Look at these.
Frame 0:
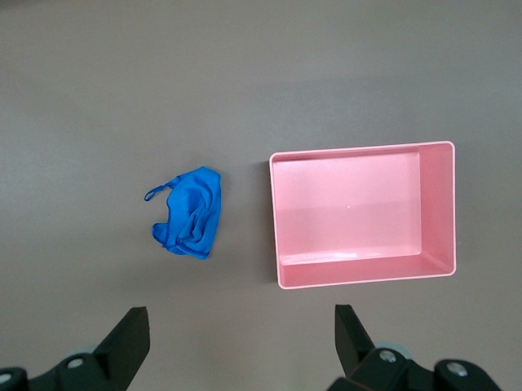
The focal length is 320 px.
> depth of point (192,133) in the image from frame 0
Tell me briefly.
Around 629 mm.
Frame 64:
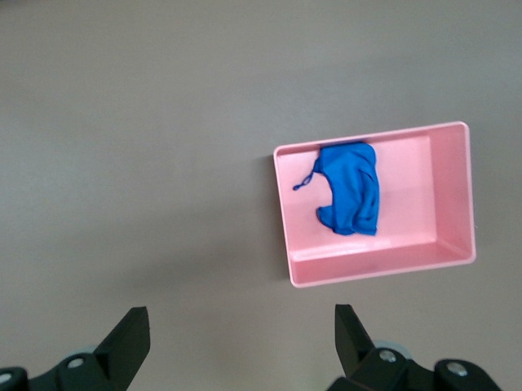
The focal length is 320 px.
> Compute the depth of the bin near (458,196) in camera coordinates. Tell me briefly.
Depth: 568 mm.
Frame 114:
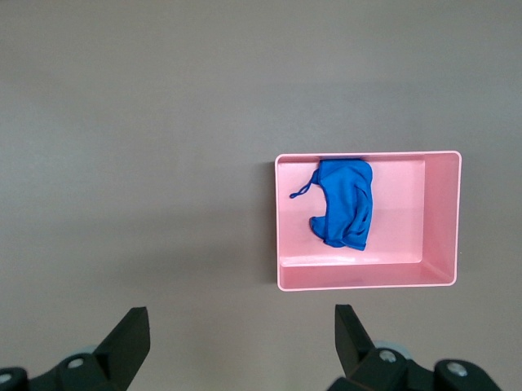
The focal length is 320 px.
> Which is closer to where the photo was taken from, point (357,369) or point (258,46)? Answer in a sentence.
Point (357,369) is closer to the camera.
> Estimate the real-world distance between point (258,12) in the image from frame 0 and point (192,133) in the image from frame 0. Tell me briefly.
Roughly 266 mm.
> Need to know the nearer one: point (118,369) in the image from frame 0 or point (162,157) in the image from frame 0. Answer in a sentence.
Point (118,369) in the image from frame 0 is closest.
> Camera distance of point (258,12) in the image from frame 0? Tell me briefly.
About 602 mm.
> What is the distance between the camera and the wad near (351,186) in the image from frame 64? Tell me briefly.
595 mm, roughly.
